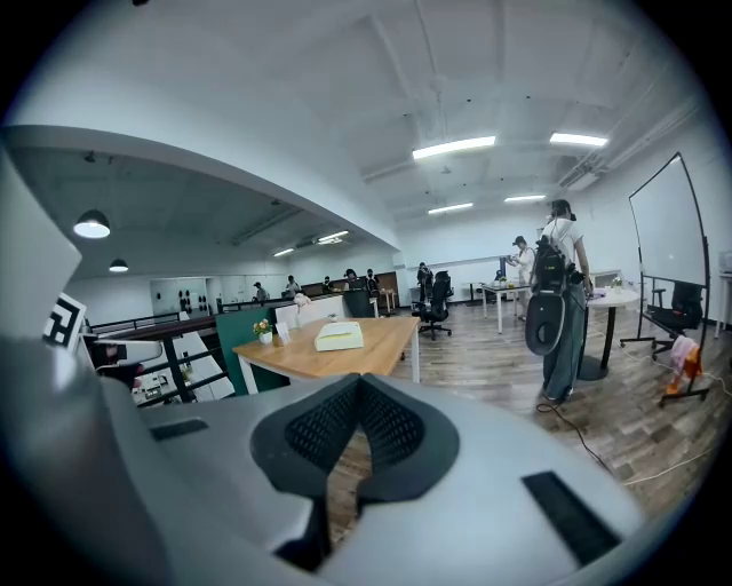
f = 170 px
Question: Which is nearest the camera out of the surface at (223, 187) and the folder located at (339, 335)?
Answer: The folder located at (339, 335), by the look of it.

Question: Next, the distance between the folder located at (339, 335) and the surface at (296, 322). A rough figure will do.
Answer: Estimated: 0.69 m.

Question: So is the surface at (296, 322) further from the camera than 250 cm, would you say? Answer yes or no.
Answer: no

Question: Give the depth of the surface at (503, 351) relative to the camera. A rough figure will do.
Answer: That's 1.81 m.

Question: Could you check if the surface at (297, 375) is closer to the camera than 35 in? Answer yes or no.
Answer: yes

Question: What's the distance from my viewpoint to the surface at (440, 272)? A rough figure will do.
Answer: 2.74 m, roughly.

